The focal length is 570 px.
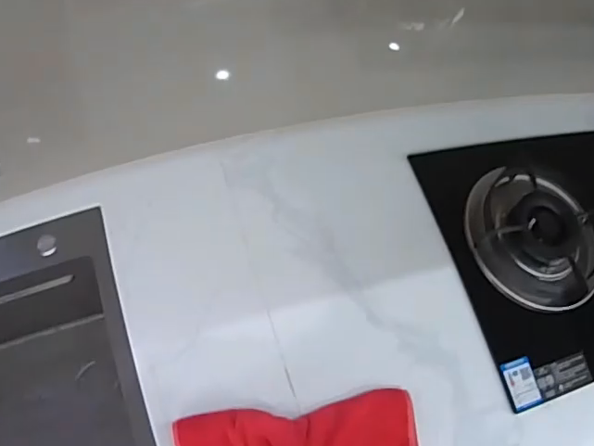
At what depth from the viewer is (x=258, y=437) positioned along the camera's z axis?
1.985 feet

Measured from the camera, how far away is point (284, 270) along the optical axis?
0.745 metres

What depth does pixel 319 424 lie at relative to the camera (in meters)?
0.642

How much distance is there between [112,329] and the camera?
27.55 inches

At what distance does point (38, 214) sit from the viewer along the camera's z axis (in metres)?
0.769

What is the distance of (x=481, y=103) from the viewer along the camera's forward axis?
3.216ft

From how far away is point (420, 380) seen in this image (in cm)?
69.7

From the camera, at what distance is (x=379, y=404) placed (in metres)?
0.679

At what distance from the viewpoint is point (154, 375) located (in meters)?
0.663
